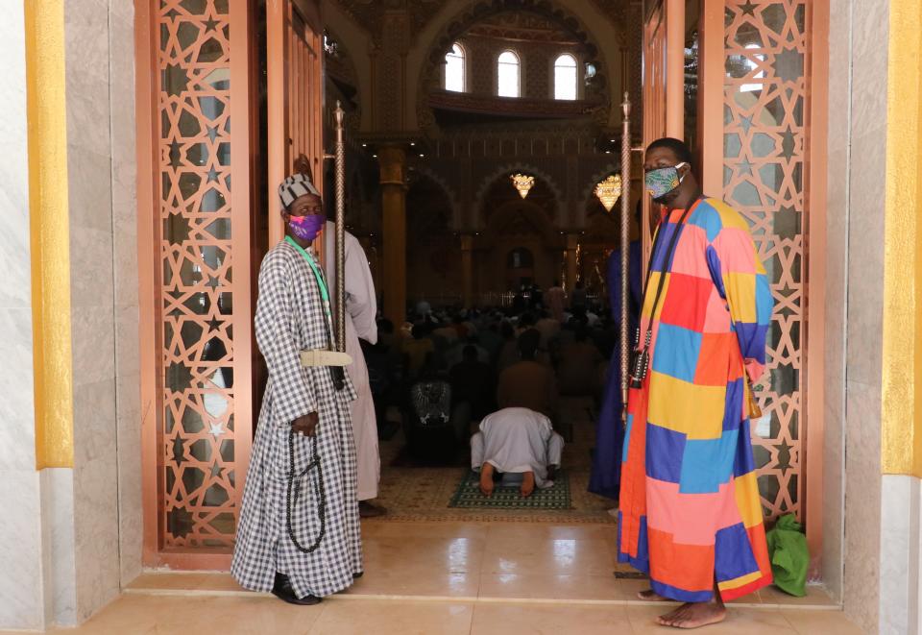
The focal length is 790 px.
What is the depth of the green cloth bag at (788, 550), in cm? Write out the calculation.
Endpoints: (783, 514), (795, 596)
Actual span ≈ 30.3 cm
Apparent span = √((795 − 783)² + (596 − 514)²) = 83 px
Depth = focal length × actual span / apparent span = 790 × 30.3 / 83 = 288.4 cm
